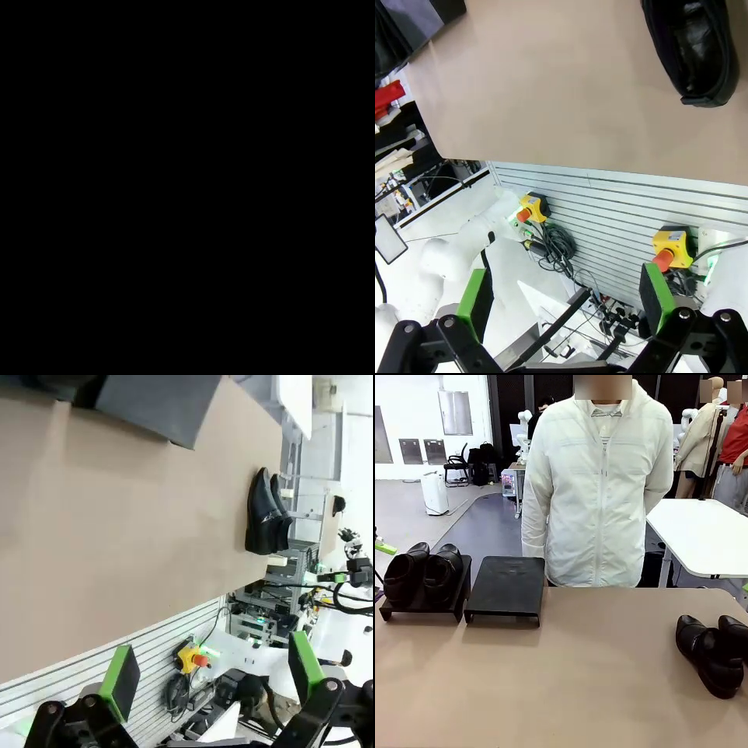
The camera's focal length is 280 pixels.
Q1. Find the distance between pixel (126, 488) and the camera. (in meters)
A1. 0.446 m

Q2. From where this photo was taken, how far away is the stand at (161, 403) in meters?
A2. 0.368 m

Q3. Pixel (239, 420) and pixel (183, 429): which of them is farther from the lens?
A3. Pixel (239, 420)

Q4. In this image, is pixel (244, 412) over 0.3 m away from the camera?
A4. Yes

